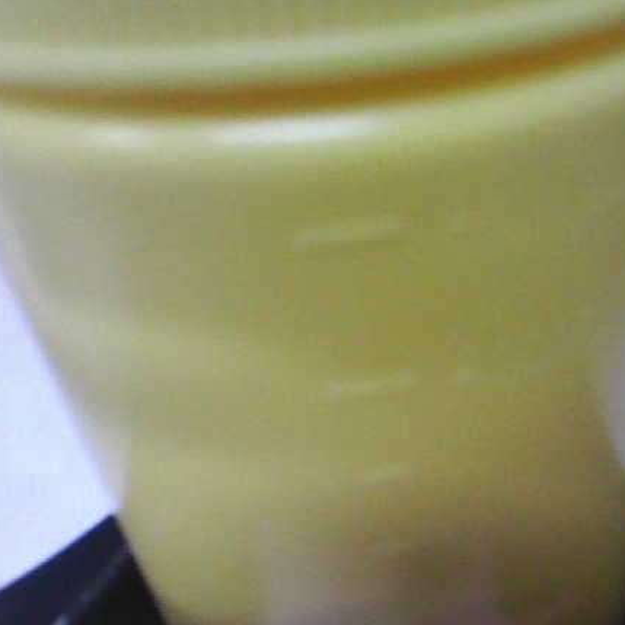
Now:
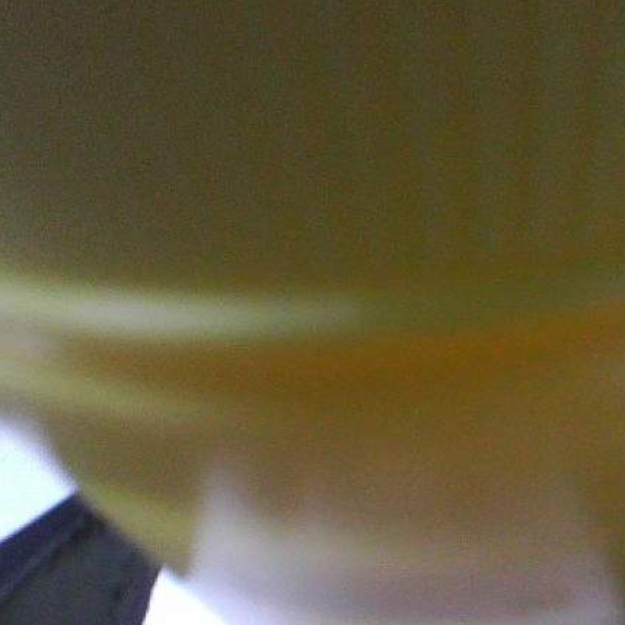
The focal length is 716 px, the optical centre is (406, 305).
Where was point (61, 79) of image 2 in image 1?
out of view
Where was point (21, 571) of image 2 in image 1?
on the gripper
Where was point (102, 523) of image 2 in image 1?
on the gripper
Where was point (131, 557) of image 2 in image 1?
on the gripper
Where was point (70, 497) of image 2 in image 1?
on the gripper
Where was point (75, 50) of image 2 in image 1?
out of view
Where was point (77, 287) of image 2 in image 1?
out of view
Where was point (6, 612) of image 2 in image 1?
on the gripper
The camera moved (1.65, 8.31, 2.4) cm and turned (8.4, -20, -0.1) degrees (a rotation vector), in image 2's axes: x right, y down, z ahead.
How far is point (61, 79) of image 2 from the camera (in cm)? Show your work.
In image 1: out of view, so can't triangulate
Depth by eye ≈ 12.8 cm
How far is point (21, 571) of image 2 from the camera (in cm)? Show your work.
In image 1: it moves with the camera, so can't triangulate
Depth by eye ≈ 7.8 cm
